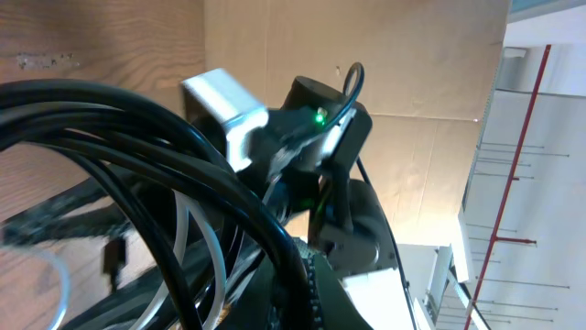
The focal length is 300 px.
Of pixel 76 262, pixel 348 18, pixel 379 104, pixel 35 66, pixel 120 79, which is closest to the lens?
pixel 35 66

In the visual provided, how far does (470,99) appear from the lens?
0.813 meters

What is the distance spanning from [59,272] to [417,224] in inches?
34.89

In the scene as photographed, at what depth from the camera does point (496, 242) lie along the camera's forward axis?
313.5 cm

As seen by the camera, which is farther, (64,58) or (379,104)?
(379,104)

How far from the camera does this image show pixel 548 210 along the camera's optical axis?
9.803 ft

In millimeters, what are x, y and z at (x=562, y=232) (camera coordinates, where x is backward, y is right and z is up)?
(-3031, 2753, -688)

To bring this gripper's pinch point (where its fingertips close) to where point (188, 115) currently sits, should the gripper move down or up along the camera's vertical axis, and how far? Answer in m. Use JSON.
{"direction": "up", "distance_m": 0.059}

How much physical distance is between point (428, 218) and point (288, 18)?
0.718 meters

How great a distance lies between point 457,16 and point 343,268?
0.780 meters

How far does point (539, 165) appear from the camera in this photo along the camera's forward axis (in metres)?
2.882

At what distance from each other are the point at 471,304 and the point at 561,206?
1344 mm

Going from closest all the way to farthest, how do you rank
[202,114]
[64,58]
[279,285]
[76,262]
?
1. [279,285]
2. [202,114]
3. [64,58]
4. [76,262]

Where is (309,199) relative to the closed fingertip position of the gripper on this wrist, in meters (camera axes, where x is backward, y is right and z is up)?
(-0.160, 0.013, 0.005)

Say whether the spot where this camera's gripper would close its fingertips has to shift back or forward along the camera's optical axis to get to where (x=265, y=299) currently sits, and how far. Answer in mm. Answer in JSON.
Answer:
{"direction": "back", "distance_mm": 30}

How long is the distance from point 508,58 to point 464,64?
264.5cm

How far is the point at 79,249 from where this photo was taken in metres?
0.410

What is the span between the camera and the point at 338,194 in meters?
0.238

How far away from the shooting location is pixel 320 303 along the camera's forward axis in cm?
6.4

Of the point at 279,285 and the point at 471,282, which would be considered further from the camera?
the point at 471,282

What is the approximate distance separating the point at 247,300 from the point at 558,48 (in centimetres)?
349.6

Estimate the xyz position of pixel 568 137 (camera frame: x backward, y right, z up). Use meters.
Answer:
(-2.779, 2.576, 0.268)

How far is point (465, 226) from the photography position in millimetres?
3128

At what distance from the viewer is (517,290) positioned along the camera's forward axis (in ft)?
10.669

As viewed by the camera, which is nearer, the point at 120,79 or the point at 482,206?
the point at 120,79

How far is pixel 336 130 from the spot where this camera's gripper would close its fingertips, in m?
0.134

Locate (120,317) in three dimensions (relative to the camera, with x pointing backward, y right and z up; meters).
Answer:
(-0.136, -0.081, -0.070)
